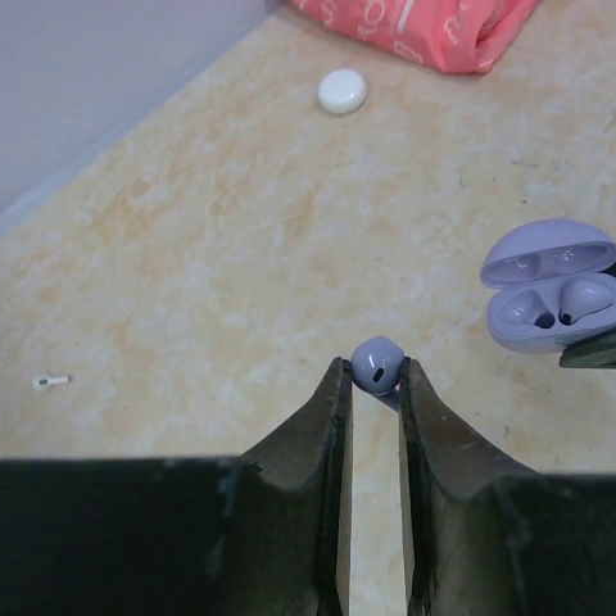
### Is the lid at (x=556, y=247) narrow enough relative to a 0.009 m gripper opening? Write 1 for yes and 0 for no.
0

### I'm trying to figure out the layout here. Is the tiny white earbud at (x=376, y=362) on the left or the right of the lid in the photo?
left

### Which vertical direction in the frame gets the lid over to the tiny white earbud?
down

